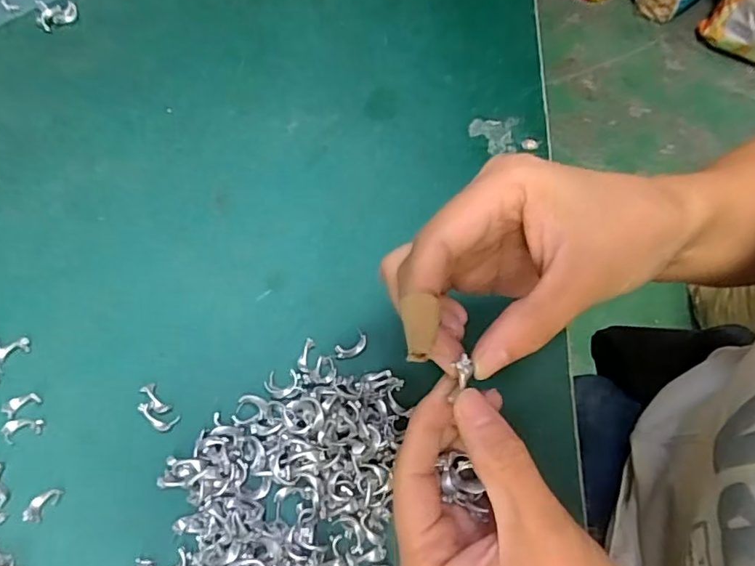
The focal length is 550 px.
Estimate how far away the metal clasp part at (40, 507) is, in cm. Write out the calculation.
Edge pixels: (23, 522), (58, 488)
Actual size: about 2.4 cm
Apparent size = sqrt((58 - 23)^2 + (522 - 488)^2) = 49 px
Distance from the camera = focal length * actual size / apparent size = 550 * 2.4 / 49 = 26.9 cm
